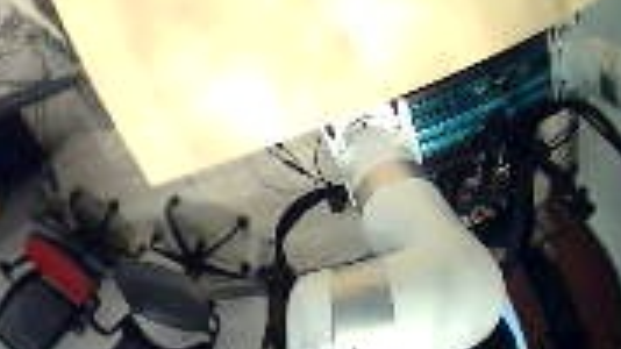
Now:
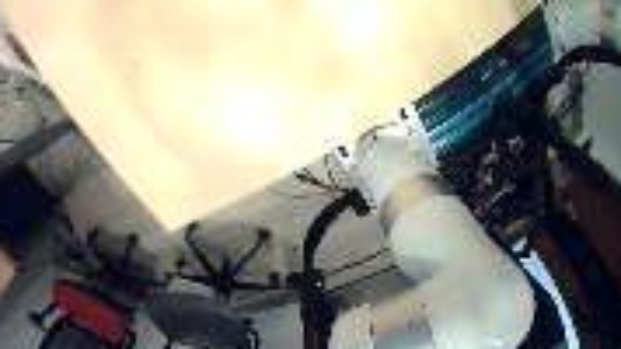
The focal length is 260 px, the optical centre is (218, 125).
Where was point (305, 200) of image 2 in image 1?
[288, 193]
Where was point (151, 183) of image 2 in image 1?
[143, 133]
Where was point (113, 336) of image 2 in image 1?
[77, 297]
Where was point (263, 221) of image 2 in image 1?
[243, 208]
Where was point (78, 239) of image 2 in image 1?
[60, 197]
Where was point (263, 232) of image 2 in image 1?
[242, 219]
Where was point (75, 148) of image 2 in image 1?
[72, 106]
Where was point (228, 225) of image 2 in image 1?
[209, 206]
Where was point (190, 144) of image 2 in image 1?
[186, 99]
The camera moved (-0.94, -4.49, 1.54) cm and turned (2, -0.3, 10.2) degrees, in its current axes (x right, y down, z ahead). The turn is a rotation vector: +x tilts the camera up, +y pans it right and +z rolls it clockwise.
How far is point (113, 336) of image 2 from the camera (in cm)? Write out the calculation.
In image 1: (77, 297)
Lens distortion: too large to triangulate
Estimated depth ≈ 124.0 cm
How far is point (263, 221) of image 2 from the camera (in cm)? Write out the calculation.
In image 1: (243, 208)
Lens distortion: small
Without the rotation = (243, 208) rotated by (-2, 0.3, -10.2) degrees = (260, 212)
Parallax in y = 212 − 221 = -9 px, too small to triangulate
Estimated depth ≈ 132.6 cm
